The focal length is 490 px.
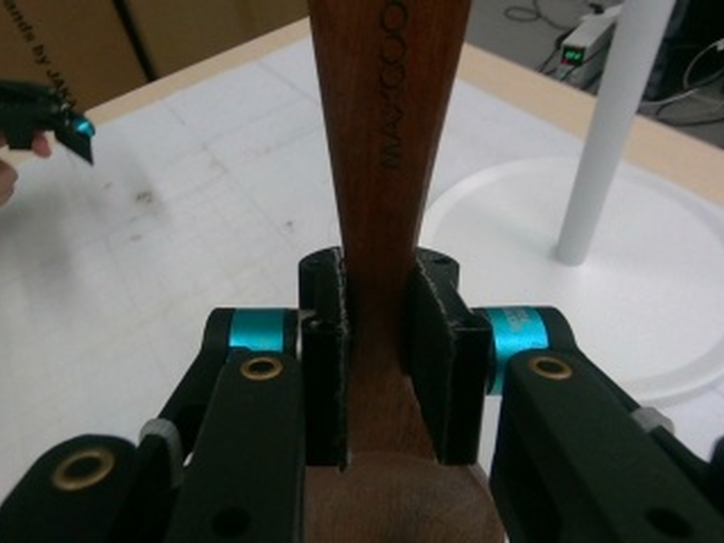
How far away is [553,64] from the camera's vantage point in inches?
67.40

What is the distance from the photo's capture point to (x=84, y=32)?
1614 millimetres

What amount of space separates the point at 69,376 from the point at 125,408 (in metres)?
0.057

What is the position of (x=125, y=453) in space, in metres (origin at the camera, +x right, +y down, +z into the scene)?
(-0.027, 0.021, 0.054)

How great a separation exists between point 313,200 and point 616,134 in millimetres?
232

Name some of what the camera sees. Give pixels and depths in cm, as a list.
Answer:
- stand (625, 111): 24.9 cm

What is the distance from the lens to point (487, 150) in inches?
17.13

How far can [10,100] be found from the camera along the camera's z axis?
36.0cm

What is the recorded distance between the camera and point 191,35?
1740 mm

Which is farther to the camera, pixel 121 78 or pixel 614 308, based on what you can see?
pixel 121 78

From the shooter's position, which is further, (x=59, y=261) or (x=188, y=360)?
(x=59, y=261)

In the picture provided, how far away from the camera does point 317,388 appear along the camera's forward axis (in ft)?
0.247

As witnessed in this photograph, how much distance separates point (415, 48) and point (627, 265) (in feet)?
0.999

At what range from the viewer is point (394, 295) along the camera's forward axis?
92 mm

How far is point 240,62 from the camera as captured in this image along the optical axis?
2.114 feet

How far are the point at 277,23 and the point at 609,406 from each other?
212.3 centimetres

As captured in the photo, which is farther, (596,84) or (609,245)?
(596,84)

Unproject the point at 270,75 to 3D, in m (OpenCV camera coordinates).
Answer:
(-0.110, -0.233, 0.577)
